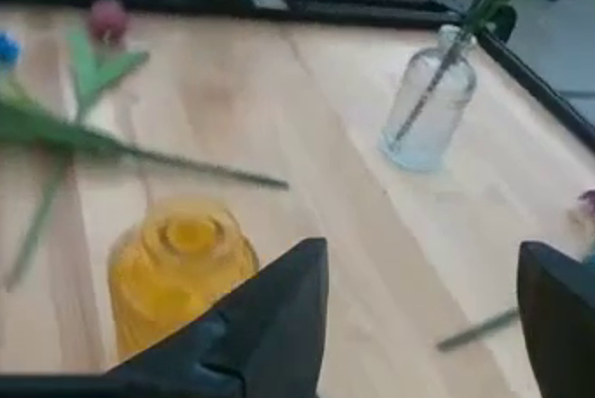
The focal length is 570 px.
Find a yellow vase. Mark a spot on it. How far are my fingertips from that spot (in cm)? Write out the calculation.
Where the fingertips would meet: pixel (428, 259), depth ≈ 10.9 cm
Yellow vase: pixel (182, 258), depth ≈ 25.7 cm
Forward = object depth − fingertip depth = 25.7 − 10.9 = 14.8 cm
Right of the fingertips ≈ -9.7 cm
Down from the fingertips ≈ 2.5 cm
Distance = √(forward² + right² + down²) = √(14.8² + (-9.7)² + 2.5²) = 17.9 cm
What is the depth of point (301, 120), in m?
0.54
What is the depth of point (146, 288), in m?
0.26
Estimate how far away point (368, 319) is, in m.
0.38
